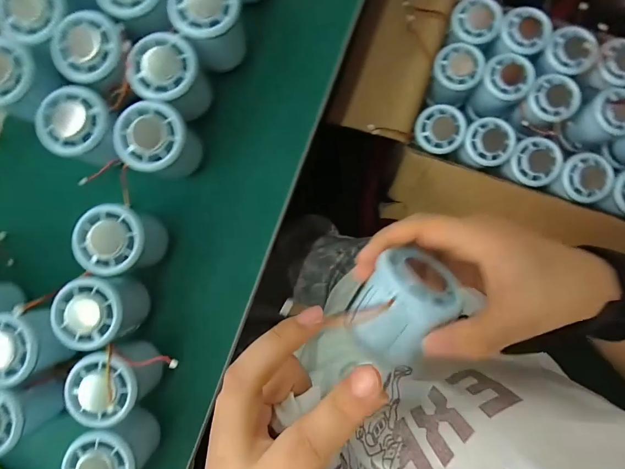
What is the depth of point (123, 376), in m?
0.27
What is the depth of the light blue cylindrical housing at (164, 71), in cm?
30.8
